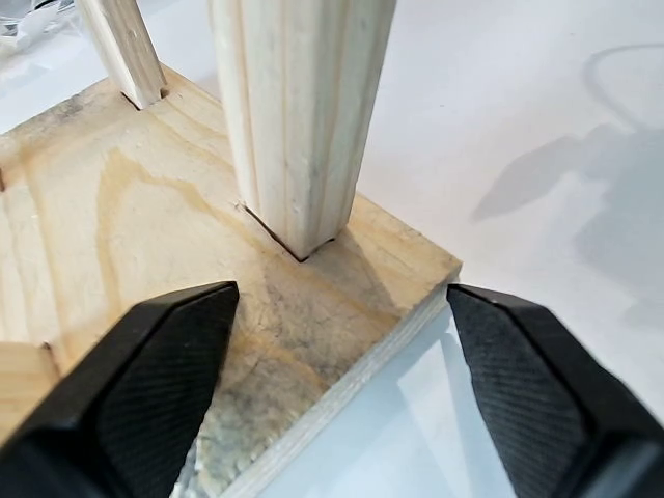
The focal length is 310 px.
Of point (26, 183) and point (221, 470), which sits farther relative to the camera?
point (26, 183)

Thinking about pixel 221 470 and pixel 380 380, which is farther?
pixel 380 380

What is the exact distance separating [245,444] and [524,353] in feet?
0.22

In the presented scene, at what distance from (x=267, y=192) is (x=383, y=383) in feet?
0.24

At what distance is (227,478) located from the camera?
2.91 inches

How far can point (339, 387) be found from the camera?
0.09 metres

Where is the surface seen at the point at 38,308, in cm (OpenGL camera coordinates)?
(-10.2, -1.3, -10.7)

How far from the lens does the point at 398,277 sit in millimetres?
98

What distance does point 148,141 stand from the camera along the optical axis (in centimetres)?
14.7

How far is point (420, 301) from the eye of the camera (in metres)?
0.09

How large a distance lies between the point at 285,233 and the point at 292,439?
60mm

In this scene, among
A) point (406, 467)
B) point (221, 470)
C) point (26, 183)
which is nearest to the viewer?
point (221, 470)

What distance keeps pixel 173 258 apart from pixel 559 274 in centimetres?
14.2

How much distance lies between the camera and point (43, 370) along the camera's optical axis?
0.307 ft

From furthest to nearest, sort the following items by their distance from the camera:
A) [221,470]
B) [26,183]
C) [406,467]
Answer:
[26,183] > [406,467] > [221,470]

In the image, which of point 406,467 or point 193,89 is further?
point 193,89

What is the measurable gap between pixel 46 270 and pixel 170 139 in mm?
74

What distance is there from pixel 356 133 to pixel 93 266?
0.10m

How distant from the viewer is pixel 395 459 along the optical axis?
97 mm

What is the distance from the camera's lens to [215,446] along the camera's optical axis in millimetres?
79

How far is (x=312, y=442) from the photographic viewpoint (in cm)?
10.3

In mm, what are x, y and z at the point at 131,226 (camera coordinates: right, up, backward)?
(-79, 17, -121)

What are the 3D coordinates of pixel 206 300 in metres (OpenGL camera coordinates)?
(-0.035, -0.008, -0.083)
